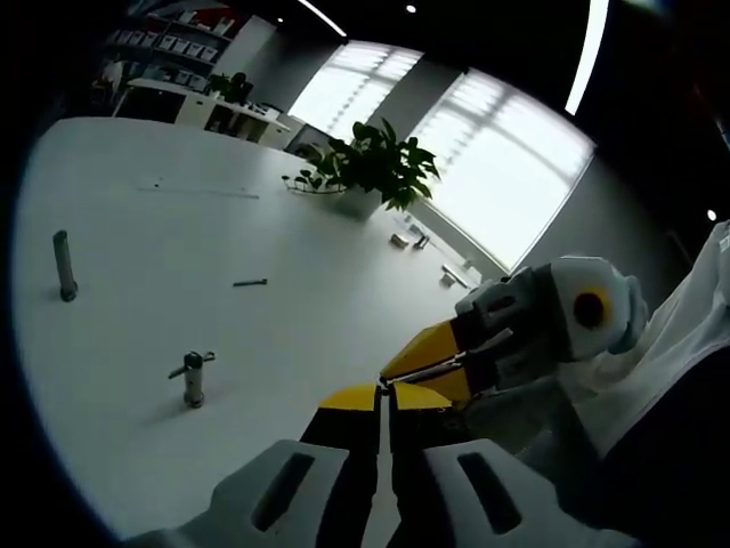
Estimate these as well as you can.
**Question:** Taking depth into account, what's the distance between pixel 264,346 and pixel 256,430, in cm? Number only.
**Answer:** 9.5

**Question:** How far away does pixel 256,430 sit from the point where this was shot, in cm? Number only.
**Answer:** 15.1

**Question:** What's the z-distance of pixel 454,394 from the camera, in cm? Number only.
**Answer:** 12.5

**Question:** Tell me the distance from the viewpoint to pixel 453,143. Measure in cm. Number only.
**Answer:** 221.7

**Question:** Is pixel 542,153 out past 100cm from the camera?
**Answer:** yes

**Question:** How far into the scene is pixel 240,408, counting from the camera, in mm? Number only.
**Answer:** 158

